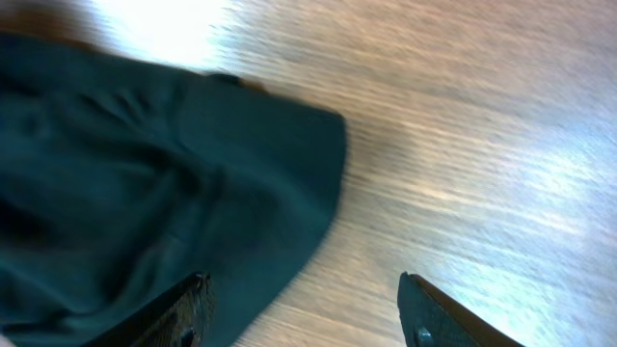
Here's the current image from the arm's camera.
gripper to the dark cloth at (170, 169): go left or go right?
left
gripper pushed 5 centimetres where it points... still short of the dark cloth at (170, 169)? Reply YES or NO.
YES.
